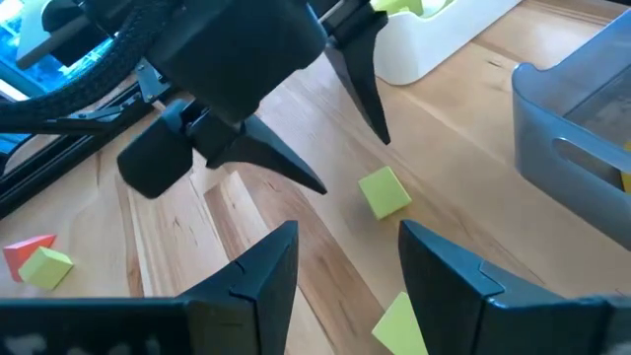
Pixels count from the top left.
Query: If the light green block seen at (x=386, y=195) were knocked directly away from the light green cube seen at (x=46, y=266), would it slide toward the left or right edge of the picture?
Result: right
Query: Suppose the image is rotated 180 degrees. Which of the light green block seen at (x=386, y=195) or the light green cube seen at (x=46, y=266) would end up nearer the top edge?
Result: the light green cube
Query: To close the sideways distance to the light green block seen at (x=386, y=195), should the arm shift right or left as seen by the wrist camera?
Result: right
